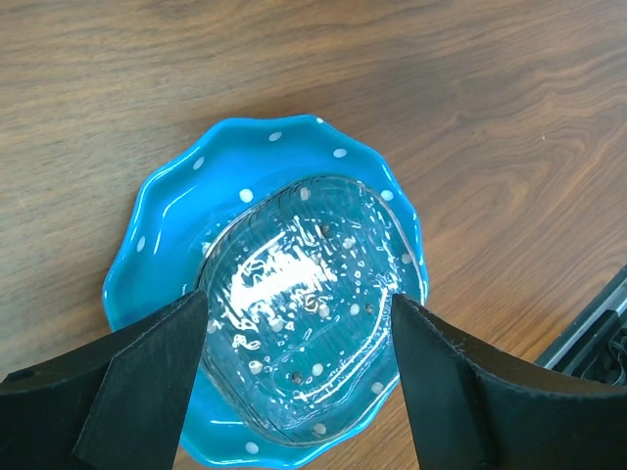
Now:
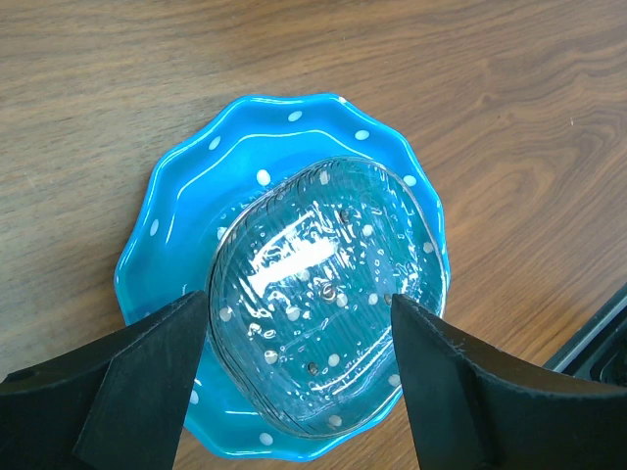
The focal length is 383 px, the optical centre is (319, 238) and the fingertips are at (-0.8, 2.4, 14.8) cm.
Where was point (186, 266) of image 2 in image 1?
[172, 280]
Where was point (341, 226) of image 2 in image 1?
[322, 240]
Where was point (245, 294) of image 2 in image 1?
[230, 307]
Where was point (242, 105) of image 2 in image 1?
[225, 126]
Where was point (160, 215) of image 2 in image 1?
[146, 232]
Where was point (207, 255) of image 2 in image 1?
[192, 269]
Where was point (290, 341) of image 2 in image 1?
[274, 351]
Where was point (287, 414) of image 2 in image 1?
[272, 423]
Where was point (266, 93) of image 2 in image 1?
[248, 115]
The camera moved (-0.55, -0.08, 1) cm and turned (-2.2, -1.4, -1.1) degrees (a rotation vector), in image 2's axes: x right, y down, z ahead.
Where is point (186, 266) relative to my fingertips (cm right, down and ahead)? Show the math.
In image 1: (172, 280)
Lens distortion: small
With the camera's turn undone = (172, 280) rotated by (2.2, 1.4, 1.1) degrees = (182, 262)
Shift in x = 182 − 186 = -4 px, too small to triangulate
Depth by eye ≈ 18.5 cm
Right of the camera = (x − centre x) × depth / focal length = (186 − 319) × 18.5 / 383 = -6.4 cm
Down from the camera = (y − centre y) × depth / focal length = (266 − 238) × 18.5 / 383 = 1.4 cm
Offset = (right, down, depth) − fingertips = (-6.4, 1.4, 18.5) − (-0.8, 2.4, 14.8) = (-5.6, -1.0, 3.7) cm
If I closed now, would that point be between the fingertips? no
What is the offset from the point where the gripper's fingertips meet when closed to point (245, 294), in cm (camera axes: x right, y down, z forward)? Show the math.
In image 1: (230, 307)
Lens distortion: small
With the camera's turn undone = (230, 307) rotated by (2.2, 1.4, 1.1) degrees = (239, 290)
Shift in x = 239 − 245 = -6 px, too small to triangulate
Depth by eye ≈ 16.2 cm
Right of the camera = (x − centre x) × depth / focal length = (245 − 319) × 16.2 / 383 = -3.1 cm
Down from the camera = (y − centre y) × depth / focal length = (294 − 238) × 16.2 / 383 = 2.4 cm
Offset = (right, down, depth) − fingertips = (-3.1, 2.4, 16.2) − (-0.8, 2.4, 14.8) = (-2.3, 0.0, 1.4) cm
If I closed now, would that point be between the fingertips? maybe
